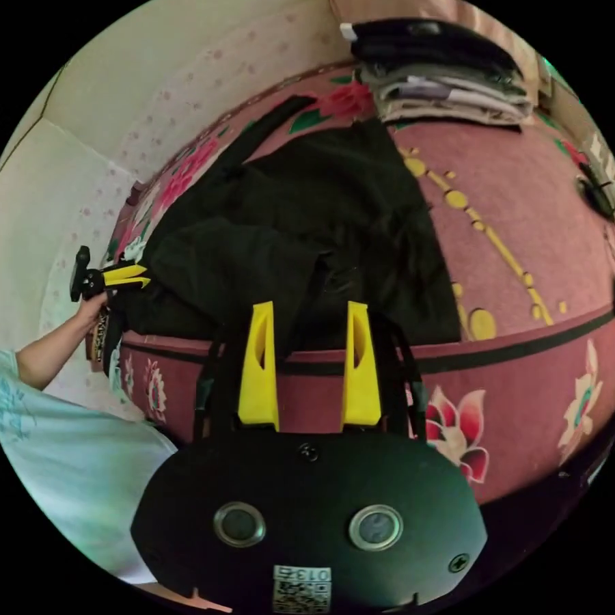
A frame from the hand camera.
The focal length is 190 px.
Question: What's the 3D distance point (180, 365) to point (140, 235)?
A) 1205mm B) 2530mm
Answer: A

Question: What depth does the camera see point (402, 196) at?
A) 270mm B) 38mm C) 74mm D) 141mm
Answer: A

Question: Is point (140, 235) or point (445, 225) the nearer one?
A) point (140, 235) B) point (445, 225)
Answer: B

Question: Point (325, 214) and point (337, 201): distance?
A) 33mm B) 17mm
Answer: A

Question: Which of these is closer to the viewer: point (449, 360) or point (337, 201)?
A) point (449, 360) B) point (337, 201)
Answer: A

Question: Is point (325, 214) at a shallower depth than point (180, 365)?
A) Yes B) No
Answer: A

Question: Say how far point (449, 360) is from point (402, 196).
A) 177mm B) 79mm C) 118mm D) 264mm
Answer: D

